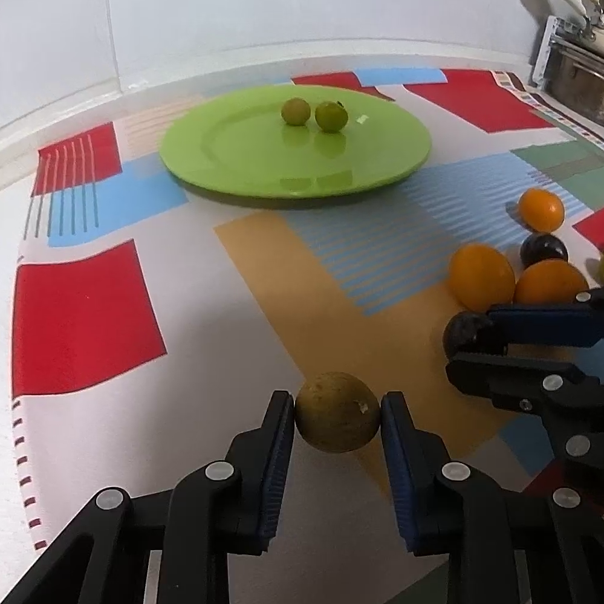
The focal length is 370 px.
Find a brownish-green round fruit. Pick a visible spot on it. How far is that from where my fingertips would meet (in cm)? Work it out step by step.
Where the fingertips would meet: at (335, 404), depth ~ 13.1 cm
Brownish-green round fruit: at (337, 412), depth ~ 10.6 cm
Forward = object depth - fingertip depth = 10.6 - 13.1 = -2.5 cm
Right of the fingertips ~ 0.0 cm
Down from the fingertips ~ -0.4 cm
Straight-line distance = sqrt(forward**2 + right**2 + down**2) = sqrt((-2.5)**2 + 0.0**2 + (-0.4)**2) = 2.5 cm
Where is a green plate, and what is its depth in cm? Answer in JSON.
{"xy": [233, 156], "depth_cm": 26.1}
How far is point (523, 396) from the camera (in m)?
0.11
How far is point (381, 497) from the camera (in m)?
0.12
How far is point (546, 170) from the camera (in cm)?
30.7
